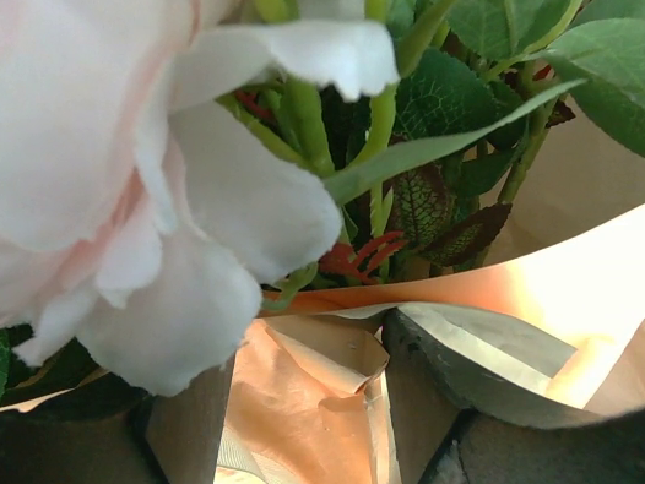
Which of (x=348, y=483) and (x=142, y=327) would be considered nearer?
(x=142, y=327)

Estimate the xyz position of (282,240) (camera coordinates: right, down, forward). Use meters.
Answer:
(-0.005, 0.000, 0.064)

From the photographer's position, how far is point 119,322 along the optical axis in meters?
0.07

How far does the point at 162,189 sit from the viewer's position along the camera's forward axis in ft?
0.20

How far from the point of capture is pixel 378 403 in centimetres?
14.9

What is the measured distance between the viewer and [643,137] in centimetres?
10.6

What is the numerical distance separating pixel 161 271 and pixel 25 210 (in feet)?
0.06

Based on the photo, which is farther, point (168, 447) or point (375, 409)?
point (375, 409)

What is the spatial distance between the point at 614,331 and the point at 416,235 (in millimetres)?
87

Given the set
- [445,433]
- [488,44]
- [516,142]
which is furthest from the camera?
[516,142]

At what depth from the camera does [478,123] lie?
11.8 centimetres

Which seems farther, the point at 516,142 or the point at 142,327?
the point at 516,142

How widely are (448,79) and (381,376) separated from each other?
8.6 cm

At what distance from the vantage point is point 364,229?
0.12m

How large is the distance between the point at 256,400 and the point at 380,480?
0.163ft

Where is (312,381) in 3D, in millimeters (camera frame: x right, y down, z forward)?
(-3, 44, 150)

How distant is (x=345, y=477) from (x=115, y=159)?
6.06 inches

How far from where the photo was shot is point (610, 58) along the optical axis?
0.323ft

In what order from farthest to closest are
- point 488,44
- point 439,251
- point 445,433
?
point 439,251, point 488,44, point 445,433

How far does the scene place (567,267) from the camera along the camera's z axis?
135mm

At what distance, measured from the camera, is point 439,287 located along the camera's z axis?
13.2cm

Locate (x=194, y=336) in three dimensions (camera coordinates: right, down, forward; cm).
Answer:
(-1.8, 1.3, 6.5)

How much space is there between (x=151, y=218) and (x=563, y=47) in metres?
0.09
